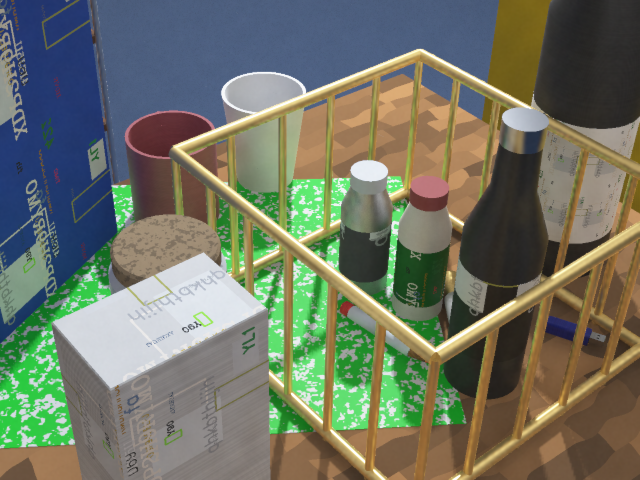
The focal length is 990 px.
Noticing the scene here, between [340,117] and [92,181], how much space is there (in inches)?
12.96

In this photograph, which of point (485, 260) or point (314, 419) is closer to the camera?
point (485, 260)

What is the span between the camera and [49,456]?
704mm

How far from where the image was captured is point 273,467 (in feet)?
2.299

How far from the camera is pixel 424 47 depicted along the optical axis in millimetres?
2736

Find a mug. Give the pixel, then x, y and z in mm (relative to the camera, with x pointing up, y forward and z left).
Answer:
(157, 170), at (60, 856, 141)

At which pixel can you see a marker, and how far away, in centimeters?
[370,326], 80.4 centimeters

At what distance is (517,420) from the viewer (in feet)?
2.298

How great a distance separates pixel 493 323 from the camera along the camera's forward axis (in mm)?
592

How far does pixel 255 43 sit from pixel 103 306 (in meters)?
2.249

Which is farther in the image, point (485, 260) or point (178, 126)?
point (178, 126)

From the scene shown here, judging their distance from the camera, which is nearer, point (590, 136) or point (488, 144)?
point (590, 136)

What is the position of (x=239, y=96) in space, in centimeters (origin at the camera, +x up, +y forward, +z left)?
(13.9, 95.5, 7.8)

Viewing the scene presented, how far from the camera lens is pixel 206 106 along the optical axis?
2460mm

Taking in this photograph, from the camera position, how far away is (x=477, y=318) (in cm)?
71.0

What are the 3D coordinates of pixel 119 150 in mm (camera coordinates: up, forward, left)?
(208, 2295, 466)

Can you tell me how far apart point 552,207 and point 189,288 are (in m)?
0.377

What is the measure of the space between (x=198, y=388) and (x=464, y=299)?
23.5 centimetres

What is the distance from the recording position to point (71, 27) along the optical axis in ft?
2.487
